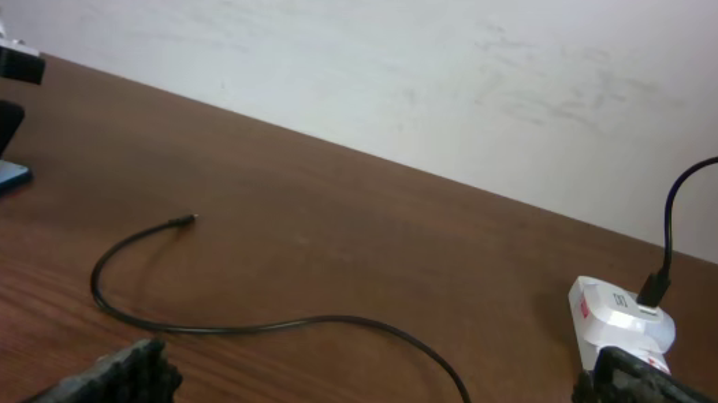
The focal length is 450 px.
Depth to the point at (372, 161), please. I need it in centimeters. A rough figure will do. 62 cm
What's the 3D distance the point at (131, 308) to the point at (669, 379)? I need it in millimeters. 324 mm
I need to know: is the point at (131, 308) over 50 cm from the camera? No
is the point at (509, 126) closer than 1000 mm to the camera Yes
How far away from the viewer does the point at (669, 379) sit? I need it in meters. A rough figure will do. 0.07 m
